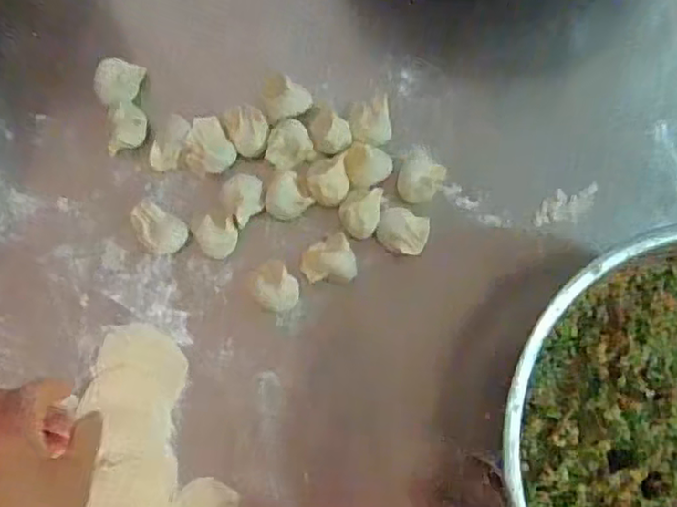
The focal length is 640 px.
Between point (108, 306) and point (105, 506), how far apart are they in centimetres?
14.0

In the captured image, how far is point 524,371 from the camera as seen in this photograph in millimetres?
376

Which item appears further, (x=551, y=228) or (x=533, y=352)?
(x=551, y=228)

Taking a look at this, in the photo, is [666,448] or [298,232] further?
[298,232]

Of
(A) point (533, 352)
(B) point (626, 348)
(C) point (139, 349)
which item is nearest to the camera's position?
(A) point (533, 352)

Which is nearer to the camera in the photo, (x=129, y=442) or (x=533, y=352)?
(x=533, y=352)

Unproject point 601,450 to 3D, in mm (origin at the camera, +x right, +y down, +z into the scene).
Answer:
(173, 130, 422)

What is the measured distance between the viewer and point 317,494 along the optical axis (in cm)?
47.1

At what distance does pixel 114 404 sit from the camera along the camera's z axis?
462 millimetres

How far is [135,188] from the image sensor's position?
48.9cm

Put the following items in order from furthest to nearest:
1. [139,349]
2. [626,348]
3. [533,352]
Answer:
1. [139,349]
2. [626,348]
3. [533,352]

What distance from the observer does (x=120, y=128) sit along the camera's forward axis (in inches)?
18.24

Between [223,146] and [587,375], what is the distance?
304 mm

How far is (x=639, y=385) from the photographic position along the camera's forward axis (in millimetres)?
421

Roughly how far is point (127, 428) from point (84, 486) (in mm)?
82

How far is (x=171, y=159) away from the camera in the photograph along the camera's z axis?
1.590ft

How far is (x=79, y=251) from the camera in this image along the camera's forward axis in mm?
483

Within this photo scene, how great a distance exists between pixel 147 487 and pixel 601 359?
1.070ft

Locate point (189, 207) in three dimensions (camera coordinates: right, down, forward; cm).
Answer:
(-11.5, -3.6, 49.7)

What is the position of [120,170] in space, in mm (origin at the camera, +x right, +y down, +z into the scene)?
(-164, -63, 486)

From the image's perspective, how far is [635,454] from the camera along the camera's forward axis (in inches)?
16.54

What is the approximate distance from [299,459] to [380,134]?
0.252 metres
